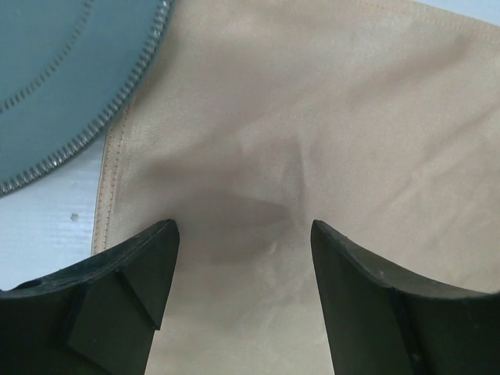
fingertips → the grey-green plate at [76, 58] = 9.7 cm
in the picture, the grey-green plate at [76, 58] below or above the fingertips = above
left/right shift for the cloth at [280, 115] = 1.7 cm right
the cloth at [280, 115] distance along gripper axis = 3.9 cm
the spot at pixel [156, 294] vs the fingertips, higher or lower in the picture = lower
